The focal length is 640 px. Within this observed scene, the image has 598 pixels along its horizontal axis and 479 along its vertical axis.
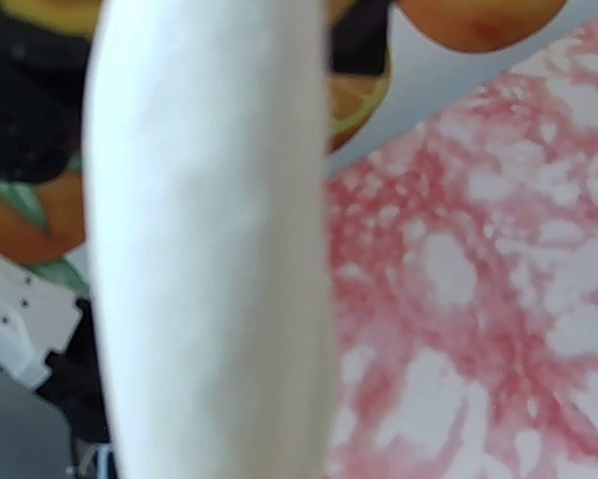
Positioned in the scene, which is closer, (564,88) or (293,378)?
(293,378)

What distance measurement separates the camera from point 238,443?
0.181 ft

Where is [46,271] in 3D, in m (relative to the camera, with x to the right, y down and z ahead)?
(-0.310, 0.039, 0.733)

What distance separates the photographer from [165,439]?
5.4cm

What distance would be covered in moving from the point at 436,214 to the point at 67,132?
391 millimetres

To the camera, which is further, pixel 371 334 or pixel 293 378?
pixel 371 334

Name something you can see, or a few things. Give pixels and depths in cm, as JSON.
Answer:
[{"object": "roll", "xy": [210, 217], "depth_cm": 5.0}]

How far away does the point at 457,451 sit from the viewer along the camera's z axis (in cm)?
37.3

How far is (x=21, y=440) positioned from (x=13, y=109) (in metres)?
0.509

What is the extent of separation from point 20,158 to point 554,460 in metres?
0.328

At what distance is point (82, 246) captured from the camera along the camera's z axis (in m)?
0.725

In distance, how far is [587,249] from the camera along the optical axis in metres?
0.429

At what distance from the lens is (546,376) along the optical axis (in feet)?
1.239

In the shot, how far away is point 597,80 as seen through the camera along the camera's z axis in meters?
0.554

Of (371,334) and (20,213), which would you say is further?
(20,213)

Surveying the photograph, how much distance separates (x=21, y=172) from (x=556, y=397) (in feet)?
1.084

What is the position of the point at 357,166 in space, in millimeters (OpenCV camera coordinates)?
(62, -77, 657)

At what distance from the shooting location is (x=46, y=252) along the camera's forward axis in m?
0.719
